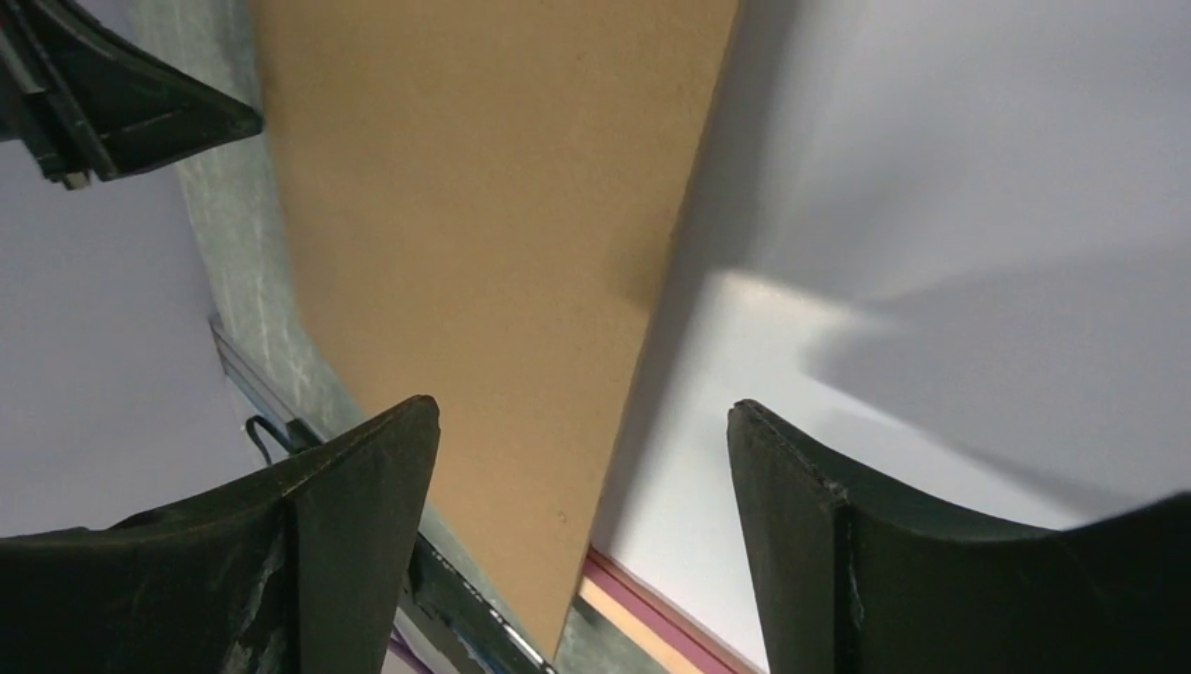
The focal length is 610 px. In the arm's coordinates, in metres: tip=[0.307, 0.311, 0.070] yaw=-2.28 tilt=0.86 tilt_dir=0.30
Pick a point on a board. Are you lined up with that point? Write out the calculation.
Board: pixel (492, 211)
Spot straight below the gripper: (717, 338)
Error right in the picture ≈ -0.083 m
Error up in the picture ≈ 0.028 m
Picture right, in the arm's axes = (cos(yaw), sin(yaw)) = (cos(-2.28), sin(-2.28)) = (-0.651, -0.759)
Picture up, in the arm's axes = (-sin(yaw), cos(yaw)) = (0.759, -0.651)
Move = error right × picture right + error up × picture up = -0.083 × (-0.651, -0.759) + 0.028 × (0.759, -0.651) = (0.075, 0.045) m
Target = tip + move = (0.307, 0.311) + (0.075, 0.045) = (0.382, 0.356) m
Distance to move = √(0.075² + 0.045²) = 0.087 m
Lined up (within 0.02 m)? 0.087 ≥ 0.02, so no
